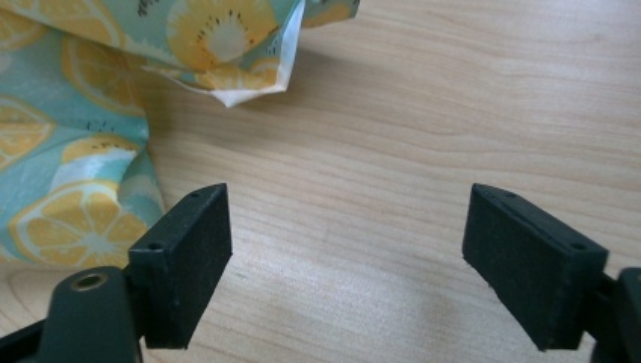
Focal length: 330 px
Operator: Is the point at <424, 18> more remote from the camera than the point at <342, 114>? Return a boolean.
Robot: true
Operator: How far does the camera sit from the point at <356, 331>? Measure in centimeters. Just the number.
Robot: 11.6
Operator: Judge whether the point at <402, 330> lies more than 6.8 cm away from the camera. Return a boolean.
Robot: true
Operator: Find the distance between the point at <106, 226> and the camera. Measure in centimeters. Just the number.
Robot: 12.2
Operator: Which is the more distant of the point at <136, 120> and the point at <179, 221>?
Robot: point at <136, 120>
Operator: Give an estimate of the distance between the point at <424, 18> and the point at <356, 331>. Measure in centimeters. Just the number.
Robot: 18.7
